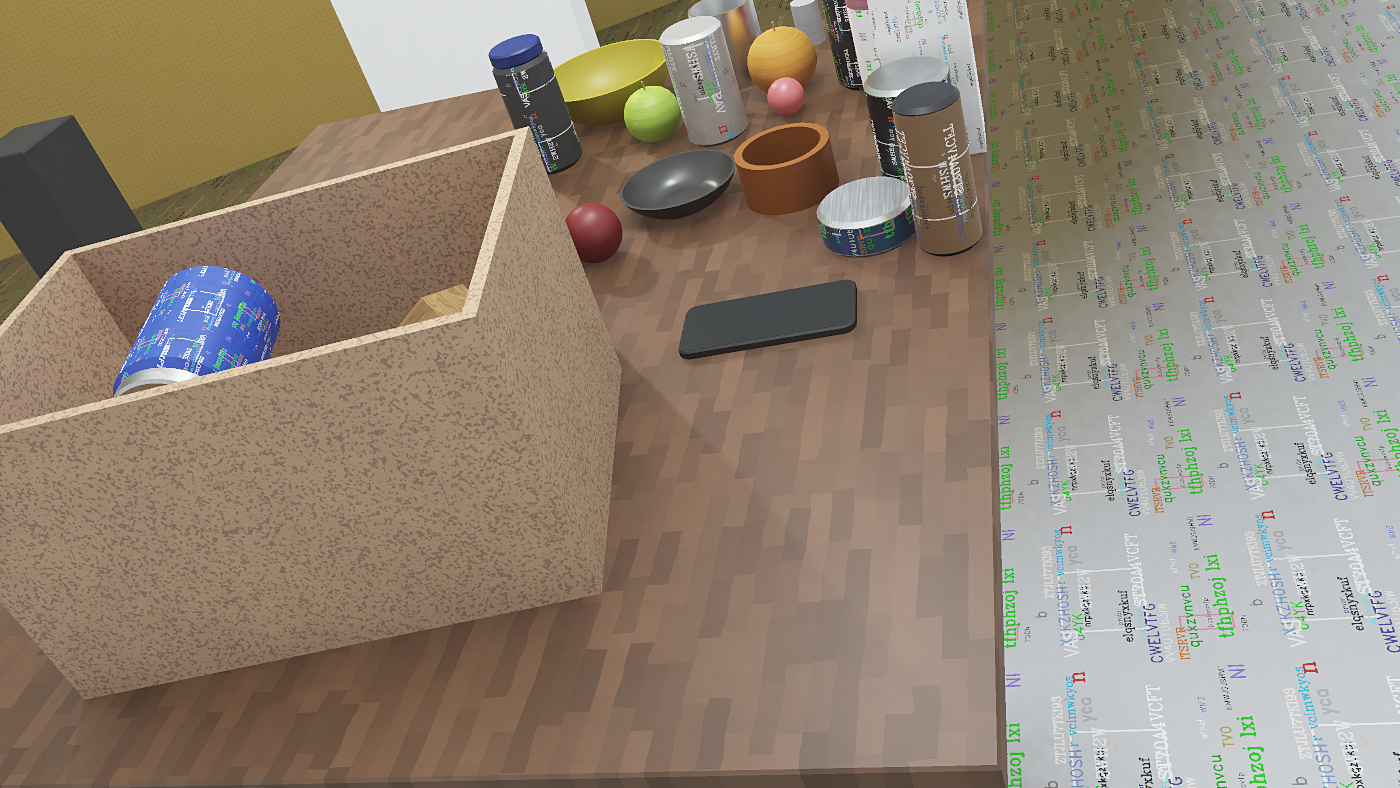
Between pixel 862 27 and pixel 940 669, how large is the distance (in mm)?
748

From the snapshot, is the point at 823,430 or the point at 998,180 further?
the point at 998,180

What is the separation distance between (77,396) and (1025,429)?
151.6 centimetres

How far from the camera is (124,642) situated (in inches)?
32.17

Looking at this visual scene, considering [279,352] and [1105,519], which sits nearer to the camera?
[279,352]

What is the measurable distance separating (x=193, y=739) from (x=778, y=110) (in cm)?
84.4

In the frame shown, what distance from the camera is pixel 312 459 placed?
726mm

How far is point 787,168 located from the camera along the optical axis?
1.11 m

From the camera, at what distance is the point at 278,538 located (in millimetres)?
763

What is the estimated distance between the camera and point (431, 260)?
933 mm

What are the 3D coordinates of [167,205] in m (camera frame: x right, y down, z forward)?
(-1.816, -0.643, 4.151)

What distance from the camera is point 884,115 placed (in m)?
1.04

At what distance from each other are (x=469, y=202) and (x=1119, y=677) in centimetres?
112.2

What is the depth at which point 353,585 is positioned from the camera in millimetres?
787

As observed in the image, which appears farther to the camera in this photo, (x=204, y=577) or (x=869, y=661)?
(x=204, y=577)

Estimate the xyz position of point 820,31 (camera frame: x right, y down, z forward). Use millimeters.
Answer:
(144, -433, 1455)

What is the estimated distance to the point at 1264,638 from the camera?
5.189 feet
